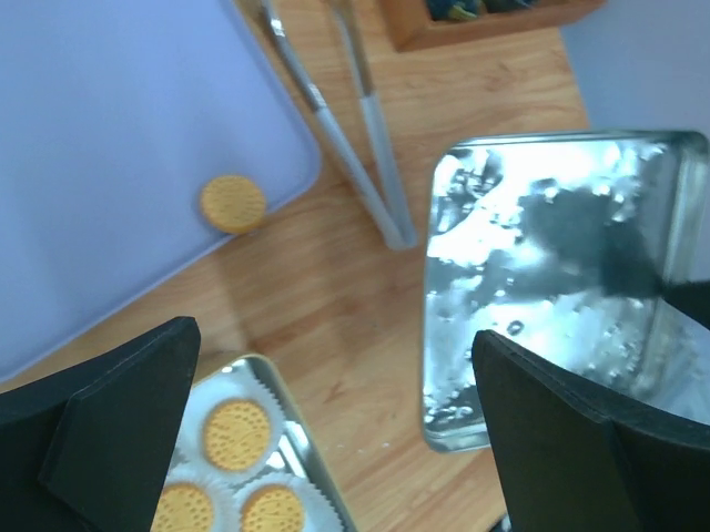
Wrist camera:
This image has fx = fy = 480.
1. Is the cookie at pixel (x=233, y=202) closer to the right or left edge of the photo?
left
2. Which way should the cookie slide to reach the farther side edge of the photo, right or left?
right
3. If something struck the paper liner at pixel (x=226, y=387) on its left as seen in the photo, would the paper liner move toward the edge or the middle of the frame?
the middle
